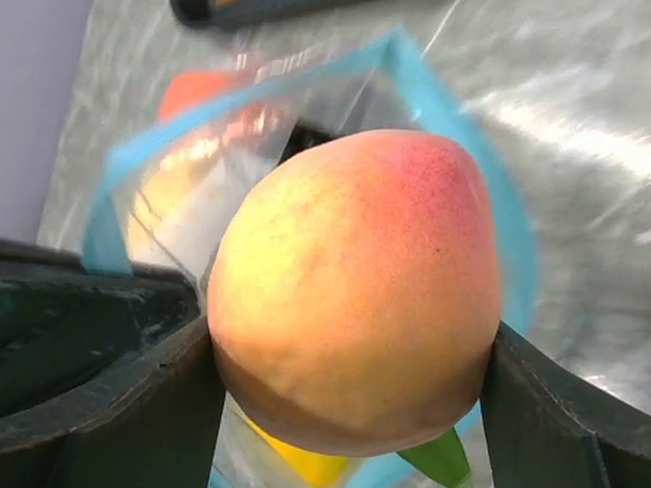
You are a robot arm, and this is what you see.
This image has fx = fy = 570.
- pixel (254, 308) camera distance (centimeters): 12
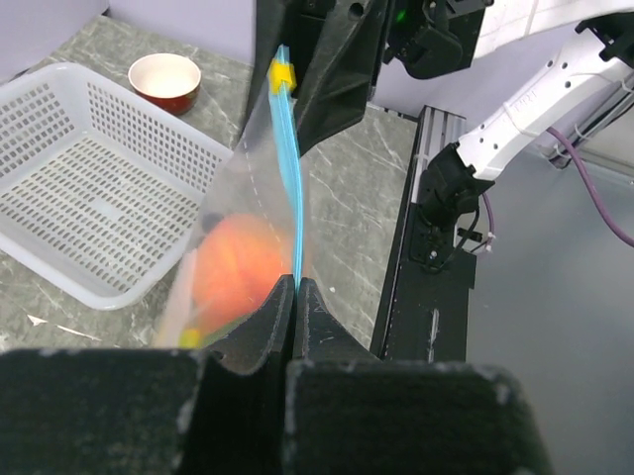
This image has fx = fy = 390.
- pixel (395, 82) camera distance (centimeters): 80
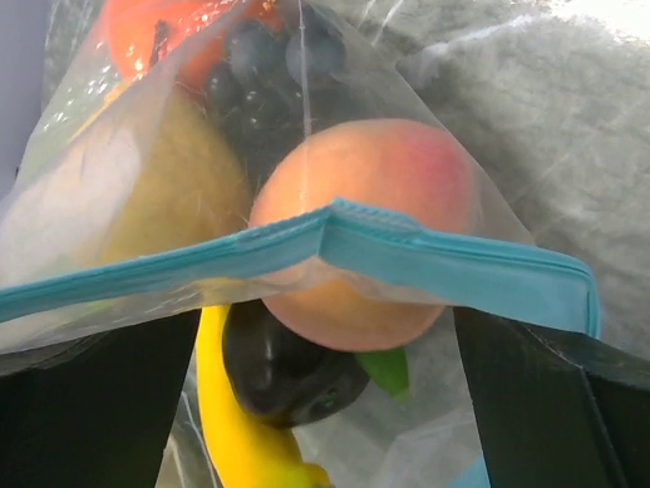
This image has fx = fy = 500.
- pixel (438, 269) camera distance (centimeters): 11
